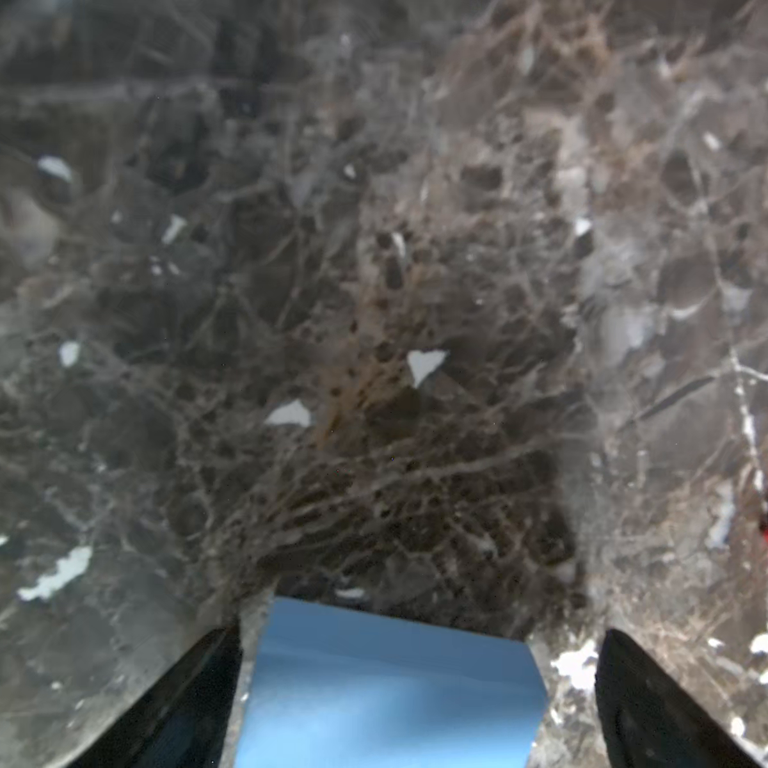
How far do I shift left or right to line up with the light blue block @ column 390, row 685 (centimetres)? Use a full sentence.
=> Measured left/right from the fingertips, the light blue block @ column 390, row 685 sits 0.5 cm to the left.
Find the depth of the light blue block @ column 390, row 685. In centimetres, please. Use a full sentence.
=> The depth at the light blue block @ column 390, row 685 is 8.0 cm.
